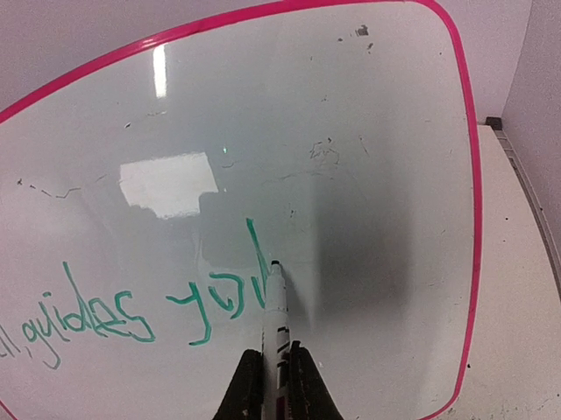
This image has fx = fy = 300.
What depth would a depth sensor at the camera report for pixel (x=164, y=244)?
(A) 7.0cm
(B) 13.2cm
(B)
What is the distance between the camera and pixel (x=520, y=285)?
(A) 3.6cm
(B) 6.9cm
(C) 13.1cm
(D) 25.1cm
(D)
What's the depth to pixel (x=300, y=287)?
(A) 53.2cm
(B) 34.1cm
(C) 21.9cm
(D) 14.0cm
(D)
Taking 11cm as the threshold, is pixel (x=408, y=339) beyond it from the camera?
(A) Yes
(B) No
(A)
Pixel (x=384, y=131) is how far from the camera?
(A) 12.3cm
(B) 26.1cm
(A)
how far is it pixel (x=457, y=218) to pixel (x=164, y=244)
(A) 14.5cm
(B) 8.5cm
(C) 24.8cm
(A)
